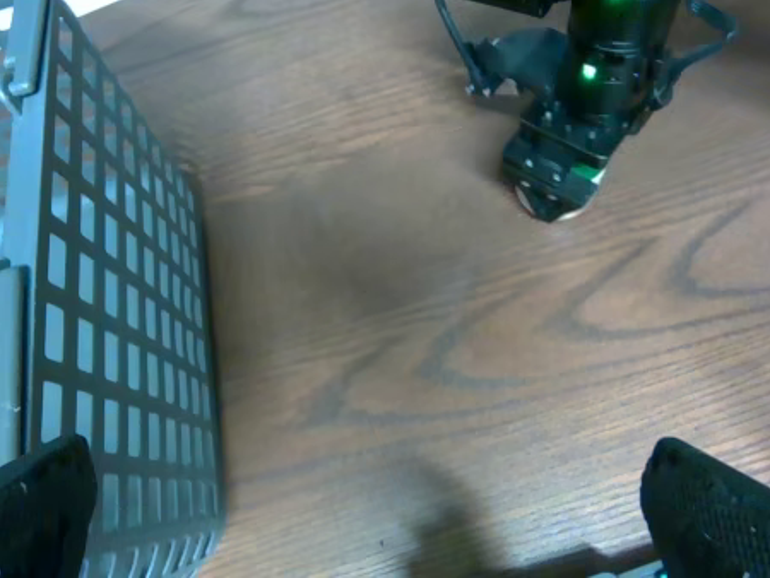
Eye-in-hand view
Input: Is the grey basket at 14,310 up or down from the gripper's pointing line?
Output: down
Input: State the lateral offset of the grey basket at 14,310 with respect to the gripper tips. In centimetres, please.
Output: left 13.1 centimetres
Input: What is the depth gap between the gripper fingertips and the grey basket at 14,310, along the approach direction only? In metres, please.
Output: 0.106 metres
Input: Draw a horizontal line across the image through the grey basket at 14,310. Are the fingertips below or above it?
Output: below
